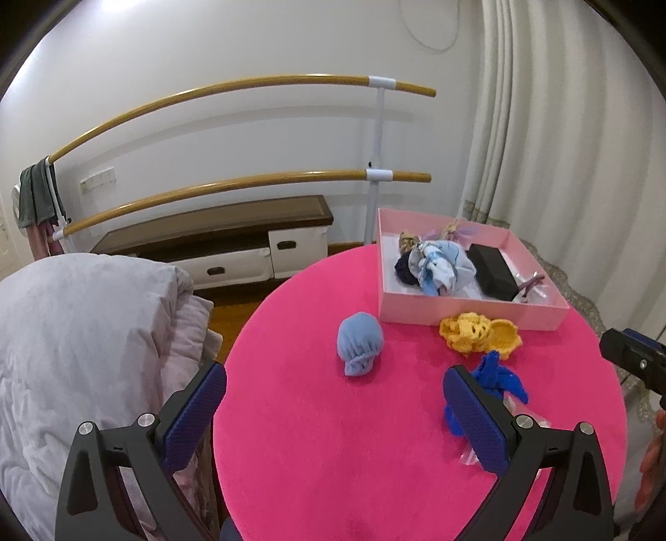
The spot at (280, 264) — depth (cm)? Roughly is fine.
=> From the viewpoint of this photo, the spot at (280, 264) is 134 centimeters away.
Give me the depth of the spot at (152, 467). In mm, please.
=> In this image, the depth of the spot at (152, 467) is roughly 44 millimeters.
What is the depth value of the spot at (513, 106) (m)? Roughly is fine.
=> The depth of the spot at (513, 106) is 0.82 meters.
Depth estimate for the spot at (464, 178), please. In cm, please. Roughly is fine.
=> Seen from the camera, the spot at (464, 178) lies at a depth of 153 centimeters.
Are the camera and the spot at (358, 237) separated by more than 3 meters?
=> no
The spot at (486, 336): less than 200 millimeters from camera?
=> no
